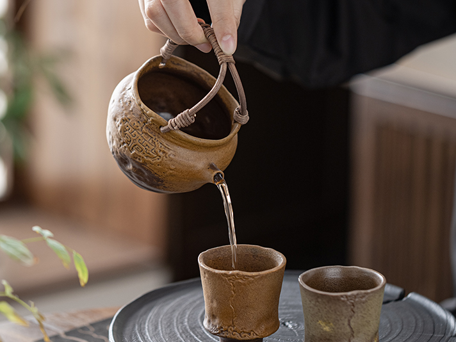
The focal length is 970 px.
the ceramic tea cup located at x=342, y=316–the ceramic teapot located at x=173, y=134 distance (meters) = 0.184
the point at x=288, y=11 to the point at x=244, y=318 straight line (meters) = 0.404
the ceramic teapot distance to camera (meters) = 0.726
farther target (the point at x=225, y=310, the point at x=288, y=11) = point at x=288, y=11
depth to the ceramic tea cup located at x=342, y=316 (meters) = 0.680
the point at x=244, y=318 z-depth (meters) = 0.710
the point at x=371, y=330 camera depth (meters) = 0.691
